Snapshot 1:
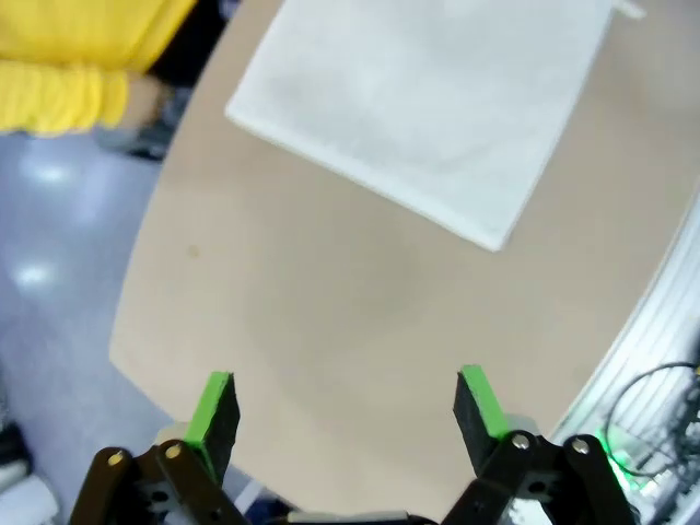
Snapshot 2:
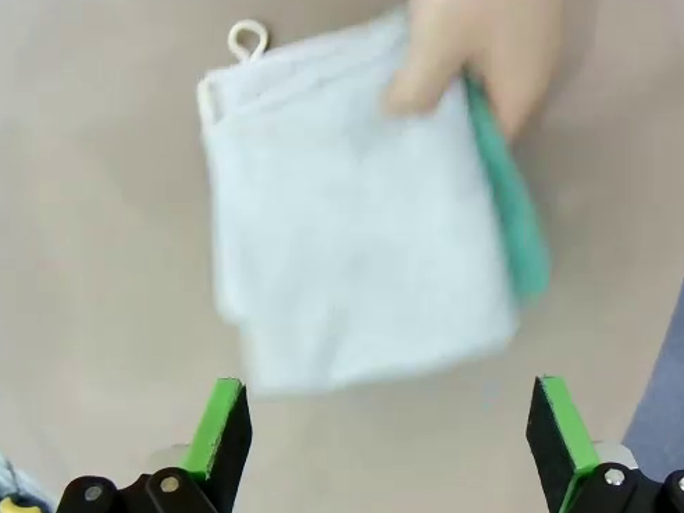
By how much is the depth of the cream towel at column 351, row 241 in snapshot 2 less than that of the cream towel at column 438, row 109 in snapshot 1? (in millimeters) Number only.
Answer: 94
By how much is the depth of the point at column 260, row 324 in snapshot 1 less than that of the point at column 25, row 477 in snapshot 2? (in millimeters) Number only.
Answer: 220
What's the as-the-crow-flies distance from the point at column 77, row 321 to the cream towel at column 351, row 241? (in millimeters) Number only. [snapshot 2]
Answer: 293
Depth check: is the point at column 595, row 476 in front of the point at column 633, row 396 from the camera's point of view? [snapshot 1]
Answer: Yes
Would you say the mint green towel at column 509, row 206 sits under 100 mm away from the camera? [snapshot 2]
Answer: No
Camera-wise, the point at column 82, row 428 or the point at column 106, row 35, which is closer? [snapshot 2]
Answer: point at column 106, row 35
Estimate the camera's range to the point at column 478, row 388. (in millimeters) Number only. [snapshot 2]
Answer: 328
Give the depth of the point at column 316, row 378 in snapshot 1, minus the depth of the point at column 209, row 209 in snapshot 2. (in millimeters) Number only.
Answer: 98
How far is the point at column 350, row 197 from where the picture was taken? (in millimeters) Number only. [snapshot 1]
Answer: 418
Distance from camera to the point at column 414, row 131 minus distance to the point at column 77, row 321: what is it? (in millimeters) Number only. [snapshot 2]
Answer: -161
